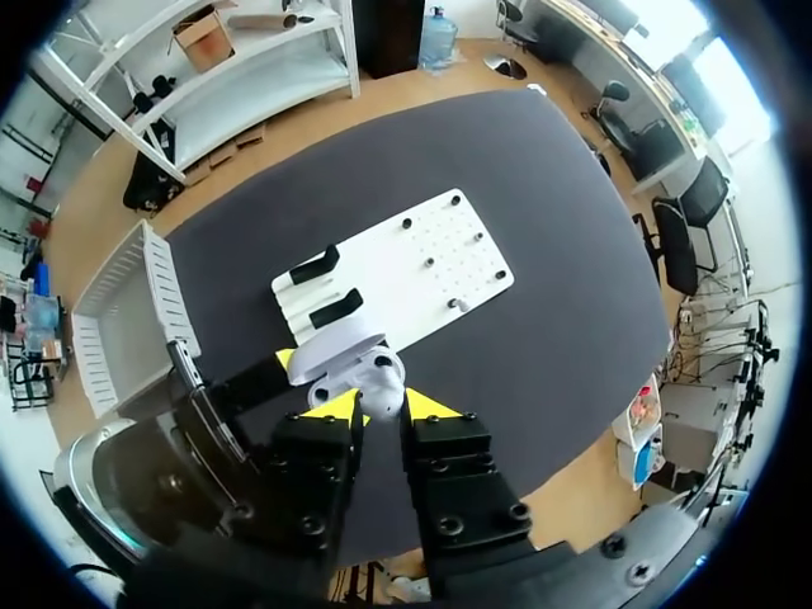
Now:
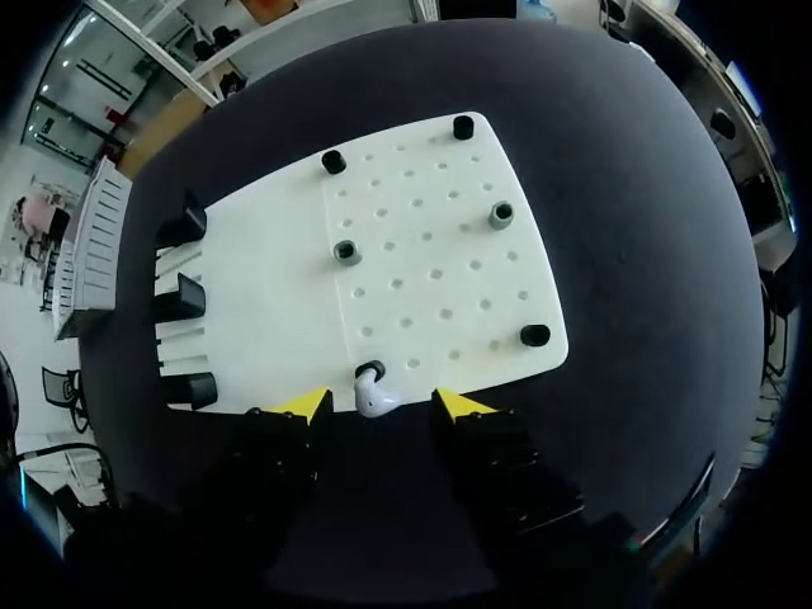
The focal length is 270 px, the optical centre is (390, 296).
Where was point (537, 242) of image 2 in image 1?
[492, 243]
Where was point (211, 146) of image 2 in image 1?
[287, 210]
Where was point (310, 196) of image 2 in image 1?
[400, 239]
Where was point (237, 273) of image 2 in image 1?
[370, 283]
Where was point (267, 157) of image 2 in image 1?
[354, 220]
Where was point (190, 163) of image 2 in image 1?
[269, 222]
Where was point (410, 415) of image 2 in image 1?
[469, 316]
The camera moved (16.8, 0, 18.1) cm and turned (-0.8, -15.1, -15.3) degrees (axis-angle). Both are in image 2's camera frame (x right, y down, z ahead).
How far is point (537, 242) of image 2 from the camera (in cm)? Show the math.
Match in image 1: (492, 243)
Lens distortion: too large to triangulate
Depth by eye ≈ 12.2 cm
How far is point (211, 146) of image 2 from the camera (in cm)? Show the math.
Match in image 1: (287, 210)
Lens distortion: too large to triangulate
Depth by eye ≈ 19.6 cm
